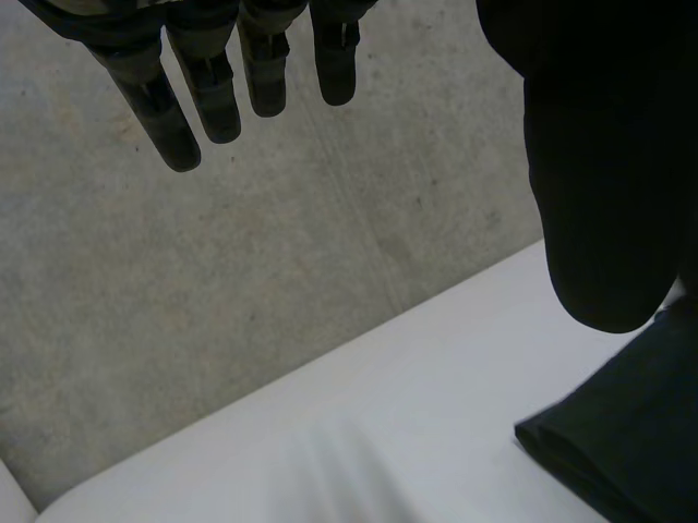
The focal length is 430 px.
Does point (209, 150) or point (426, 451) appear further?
point (209, 150)

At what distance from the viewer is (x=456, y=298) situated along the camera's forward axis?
0.642 m

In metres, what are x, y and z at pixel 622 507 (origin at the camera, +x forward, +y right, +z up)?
(0.226, 0.145, -0.129)

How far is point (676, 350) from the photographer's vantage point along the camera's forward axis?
0.267 metres

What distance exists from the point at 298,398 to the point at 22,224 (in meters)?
0.413

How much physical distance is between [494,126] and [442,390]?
1.529 feet

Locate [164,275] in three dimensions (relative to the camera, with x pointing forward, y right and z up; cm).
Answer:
(58.4, -25.4, -1.4)

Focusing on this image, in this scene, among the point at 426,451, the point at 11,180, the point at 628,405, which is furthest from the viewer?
the point at 11,180

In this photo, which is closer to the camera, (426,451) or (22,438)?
(426,451)

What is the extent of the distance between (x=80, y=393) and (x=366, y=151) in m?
0.524

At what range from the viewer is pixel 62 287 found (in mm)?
553

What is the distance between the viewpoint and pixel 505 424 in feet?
1.133

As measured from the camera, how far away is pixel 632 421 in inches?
9.56

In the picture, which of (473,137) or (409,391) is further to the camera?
(473,137)

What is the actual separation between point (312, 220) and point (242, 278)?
131mm

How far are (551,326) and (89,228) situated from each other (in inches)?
22.71

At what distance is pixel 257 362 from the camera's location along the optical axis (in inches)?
24.73

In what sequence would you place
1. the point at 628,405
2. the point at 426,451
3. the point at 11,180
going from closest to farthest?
the point at 628,405
the point at 426,451
the point at 11,180

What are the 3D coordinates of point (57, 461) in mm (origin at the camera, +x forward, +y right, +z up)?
(568, -392, -263)

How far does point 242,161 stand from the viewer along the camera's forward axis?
23.62 inches

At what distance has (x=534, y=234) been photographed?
0.737m

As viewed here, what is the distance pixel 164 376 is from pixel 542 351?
19.19 inches

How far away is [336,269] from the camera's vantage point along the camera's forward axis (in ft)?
2.129
